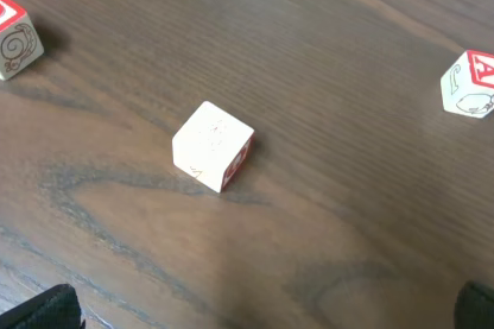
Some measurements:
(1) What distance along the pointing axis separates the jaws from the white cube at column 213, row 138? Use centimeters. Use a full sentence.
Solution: The white cube at column 213, row 138 lies ahead of the gripper tips, along the gripper axis, by 10.6 centimeters.
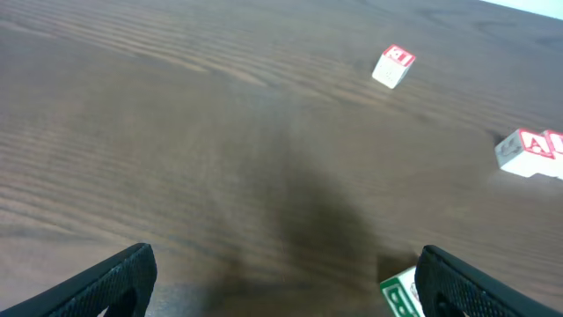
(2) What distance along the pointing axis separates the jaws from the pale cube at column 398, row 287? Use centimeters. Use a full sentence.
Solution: The pale cube at column 398, row 287 lies ahead of the gripper tips, along the gripper axis, by 5.2 centimeters.
